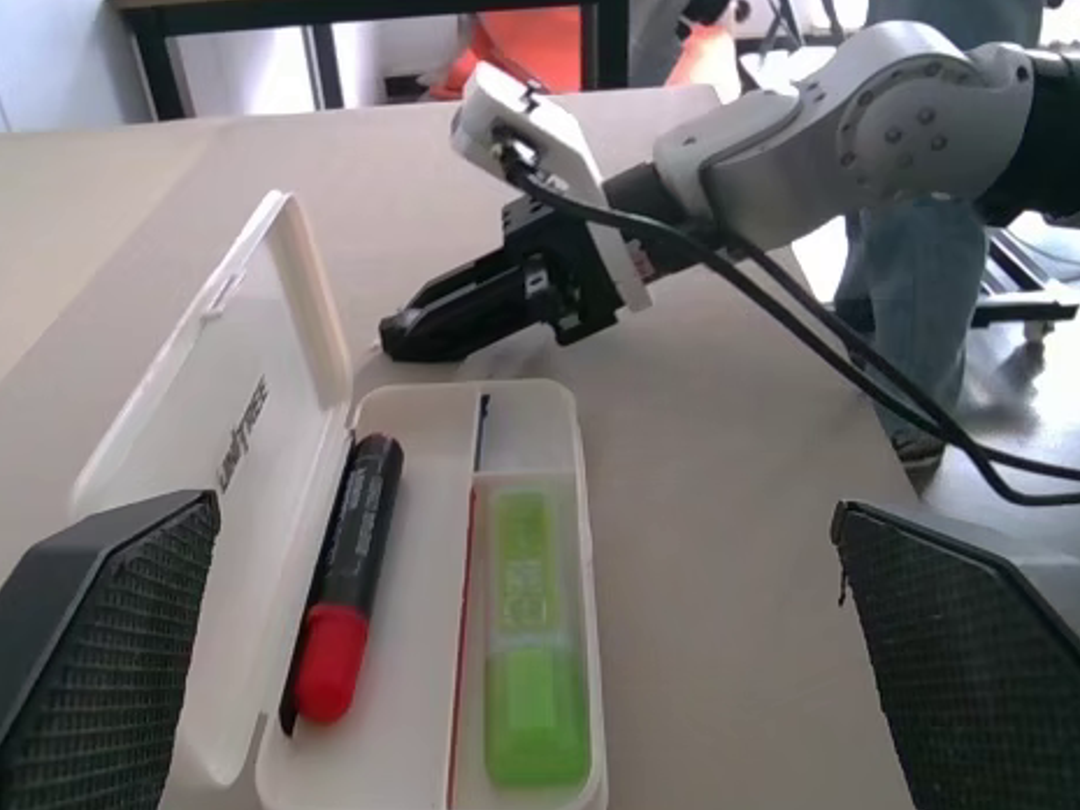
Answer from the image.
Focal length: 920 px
What's the actual width across the green marker at column 537, row 688?

about 2.6 cm

